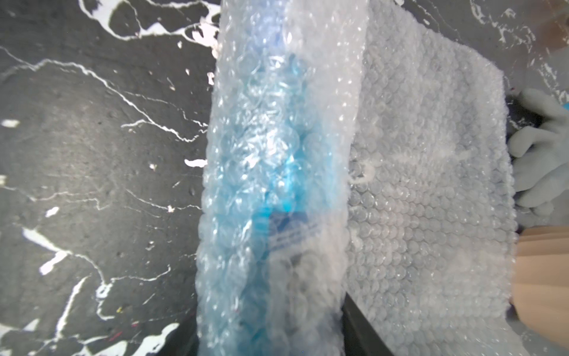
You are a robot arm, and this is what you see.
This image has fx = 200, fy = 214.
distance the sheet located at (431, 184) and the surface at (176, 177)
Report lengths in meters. 0.185 m.
